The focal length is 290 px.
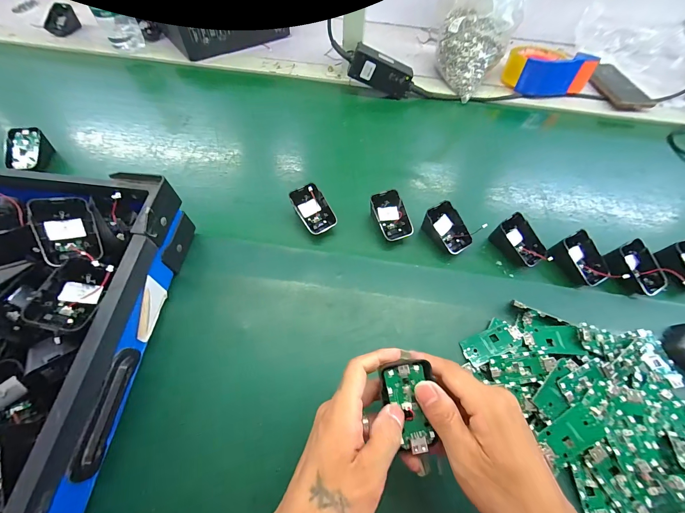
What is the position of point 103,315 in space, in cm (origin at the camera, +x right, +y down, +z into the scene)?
(-21.2, 5.2, 26.1)

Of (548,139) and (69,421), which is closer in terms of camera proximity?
(69,421)

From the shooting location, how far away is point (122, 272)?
0.912 feet

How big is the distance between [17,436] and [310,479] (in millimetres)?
219

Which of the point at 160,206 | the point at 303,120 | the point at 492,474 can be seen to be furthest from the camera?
the point at 303,120

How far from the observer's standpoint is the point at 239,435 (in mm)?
310

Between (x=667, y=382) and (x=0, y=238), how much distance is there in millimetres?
732

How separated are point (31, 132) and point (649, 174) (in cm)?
100.4

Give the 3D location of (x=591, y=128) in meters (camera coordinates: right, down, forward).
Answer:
(0.509, -0.262, 0.600)

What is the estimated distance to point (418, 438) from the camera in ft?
0.749

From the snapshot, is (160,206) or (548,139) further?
(548,139)

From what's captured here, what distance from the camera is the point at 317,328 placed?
354mm

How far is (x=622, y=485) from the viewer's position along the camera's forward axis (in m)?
0.278

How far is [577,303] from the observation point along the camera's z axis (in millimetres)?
388

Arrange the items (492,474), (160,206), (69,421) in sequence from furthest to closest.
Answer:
(160,206)
(69,421)
(492,474)

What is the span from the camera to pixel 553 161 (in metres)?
0.541

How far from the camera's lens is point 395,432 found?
21.3 centimetres

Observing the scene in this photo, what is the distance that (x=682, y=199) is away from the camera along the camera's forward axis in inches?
19.19

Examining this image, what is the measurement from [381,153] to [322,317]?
335mm

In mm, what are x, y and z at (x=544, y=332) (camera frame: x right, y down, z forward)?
(228, 85, 330)

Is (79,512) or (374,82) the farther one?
(374,82)

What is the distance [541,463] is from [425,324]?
0.538ft
